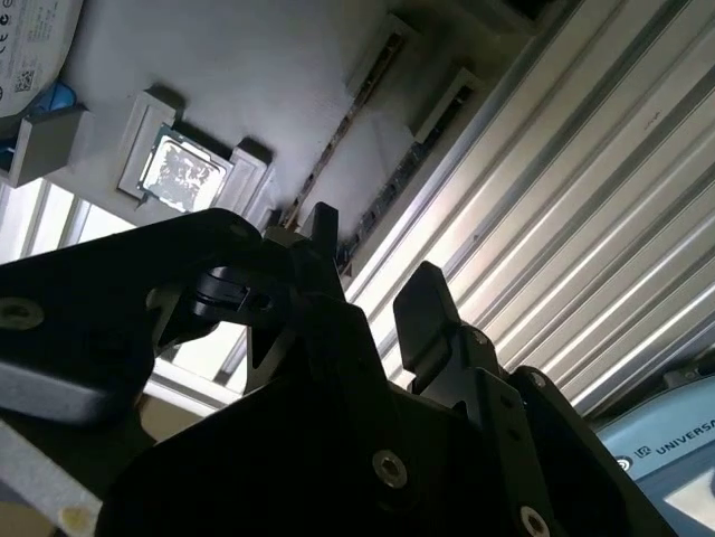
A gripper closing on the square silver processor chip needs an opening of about four centimetres.
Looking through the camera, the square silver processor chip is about twenty-one centimetres away.
